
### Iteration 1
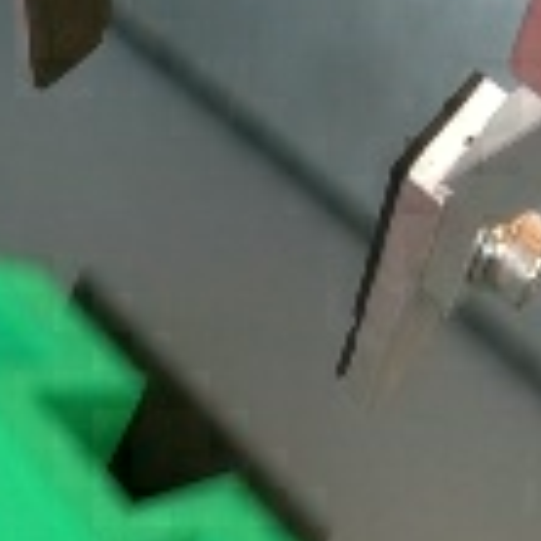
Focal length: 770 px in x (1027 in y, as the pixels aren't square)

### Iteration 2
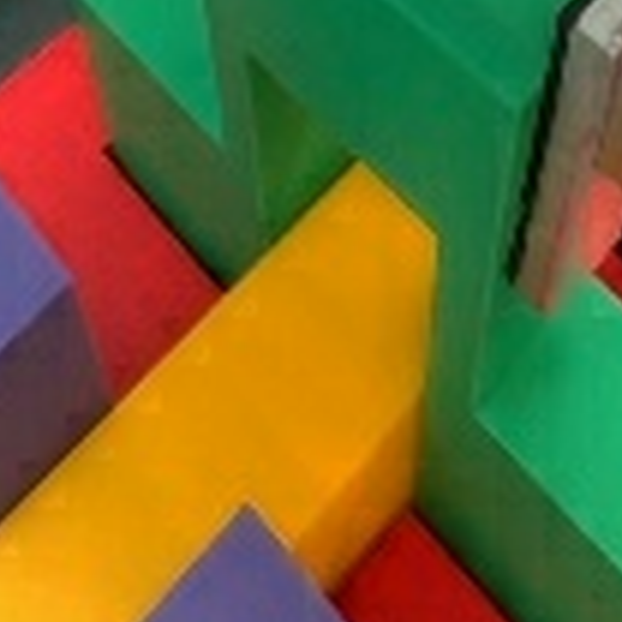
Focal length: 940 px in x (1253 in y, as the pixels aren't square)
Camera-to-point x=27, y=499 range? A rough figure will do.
approx. 16 centimetres
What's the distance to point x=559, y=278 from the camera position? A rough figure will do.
approx. 12 centimetres
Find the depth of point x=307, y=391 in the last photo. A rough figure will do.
approx. 16 centimetres
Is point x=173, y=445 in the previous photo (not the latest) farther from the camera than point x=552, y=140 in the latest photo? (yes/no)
yes
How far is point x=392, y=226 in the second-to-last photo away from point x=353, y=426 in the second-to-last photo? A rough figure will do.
approx. 22 centimetres
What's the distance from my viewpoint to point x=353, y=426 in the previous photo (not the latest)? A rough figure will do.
approx. 33 centimetres
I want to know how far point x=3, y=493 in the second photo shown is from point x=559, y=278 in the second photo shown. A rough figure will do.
approx. 9 centimetres
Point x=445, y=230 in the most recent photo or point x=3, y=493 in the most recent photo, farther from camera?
point x=3, y=493 in the most recent photo
